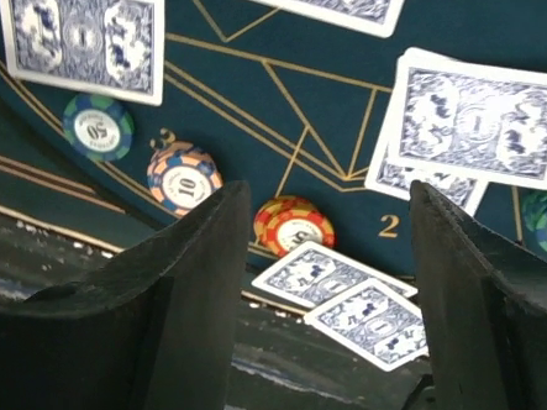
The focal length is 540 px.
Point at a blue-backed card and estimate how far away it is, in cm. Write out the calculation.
Position in the image: (84, 25)
Endpoints: (1, 18), (163, 50)
Size in pixels = √((163 − 1)² + (50 − 18)²) = 165 px
Real size ≈ 8.8 cm
Distance from the camera = focal length × real size ÷ size in pixels = 540 × 8.8 ÷ 165 = 28.8 cm
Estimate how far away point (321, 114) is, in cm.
29.3
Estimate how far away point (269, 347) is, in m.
0.393
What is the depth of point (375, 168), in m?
0.305
